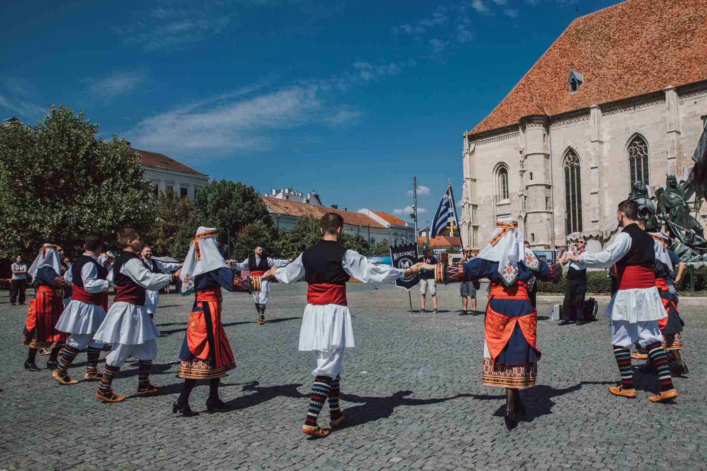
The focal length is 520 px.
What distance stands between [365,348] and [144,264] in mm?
4652

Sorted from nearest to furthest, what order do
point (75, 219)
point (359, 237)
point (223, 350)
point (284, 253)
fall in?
1. point (223, 350)
2. point (75, 219)
3. point (284, 253)
4. point (359, 237)

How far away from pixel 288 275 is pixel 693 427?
414cm

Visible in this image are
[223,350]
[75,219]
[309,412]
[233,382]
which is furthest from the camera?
[75,219]

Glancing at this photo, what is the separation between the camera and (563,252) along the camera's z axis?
6457 mm

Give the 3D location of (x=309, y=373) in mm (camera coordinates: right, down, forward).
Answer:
(-656, 2039, 7652)

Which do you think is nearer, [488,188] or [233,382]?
[233,382]

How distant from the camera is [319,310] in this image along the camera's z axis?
5105 mm

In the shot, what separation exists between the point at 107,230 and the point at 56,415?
2433cm

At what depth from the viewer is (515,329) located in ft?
16.9

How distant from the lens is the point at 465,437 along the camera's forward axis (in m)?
4.75

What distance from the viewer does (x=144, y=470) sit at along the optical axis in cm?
415

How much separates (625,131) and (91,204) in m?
36.9

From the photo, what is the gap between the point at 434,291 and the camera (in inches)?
655

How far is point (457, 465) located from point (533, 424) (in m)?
1.39

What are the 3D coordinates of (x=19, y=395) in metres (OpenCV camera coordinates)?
(-4.32, 2.07, 6.71)

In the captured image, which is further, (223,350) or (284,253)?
(284,253)

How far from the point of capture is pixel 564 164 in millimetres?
43156

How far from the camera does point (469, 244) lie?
49.3 metres

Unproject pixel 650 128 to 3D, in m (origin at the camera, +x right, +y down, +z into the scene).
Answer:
(21.68, -7.83, 37.88)

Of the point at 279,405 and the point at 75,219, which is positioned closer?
the point at 279,405

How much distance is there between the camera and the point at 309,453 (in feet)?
14.6

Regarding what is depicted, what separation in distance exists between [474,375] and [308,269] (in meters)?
3.38
